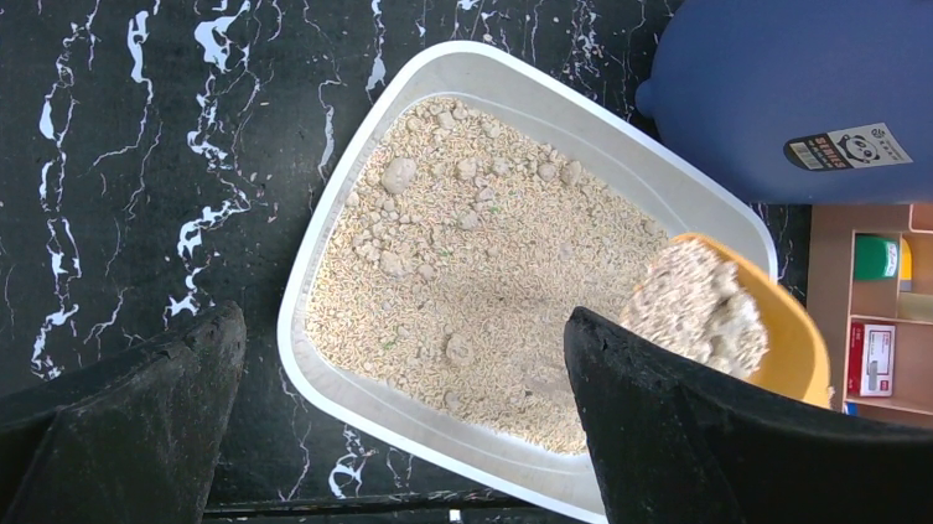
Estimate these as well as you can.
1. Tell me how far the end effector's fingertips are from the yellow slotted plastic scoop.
21.2 cm
